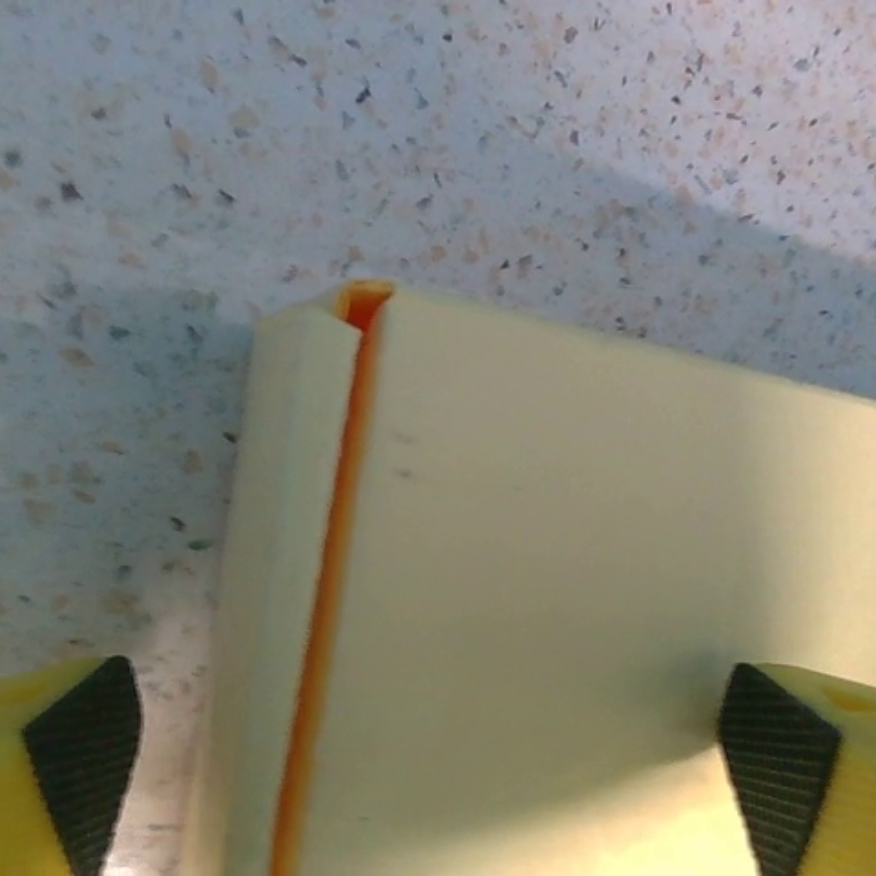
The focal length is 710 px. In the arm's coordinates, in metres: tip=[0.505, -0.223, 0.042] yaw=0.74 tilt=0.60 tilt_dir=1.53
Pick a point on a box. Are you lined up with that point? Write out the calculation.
Box: at (566, 584)
Spot straight below the gripper: (429, 698)
Offset right in the image ≈ 0.011 m
Offset up in the image ≈ 0.017 m
Image right, in the arm's axes = (cos(yaw), sin(yaw)) = (cos(0.74), sin(0.74)) = (0.738, 0.674)
Image up, in the arm's axes = (-sin(yaw), cos(yaw)) = (-0.674, 0.738)
Move = offset right × image right + offset up × image up = 0.011 × (0.738, 0.674) + 0.017 × (-0.674, 0.738) = (-0.003, 0.020) m
New position = tip + move = (0.505, -0.223) + (-0.003, 0.020) = (0.502, -0.203) m
Length of the move = √((-0.003)² + 0.020²) = 0.02022 m
Lined up (within 0.02 m)? 0.02022 ≥ 0.02, so no
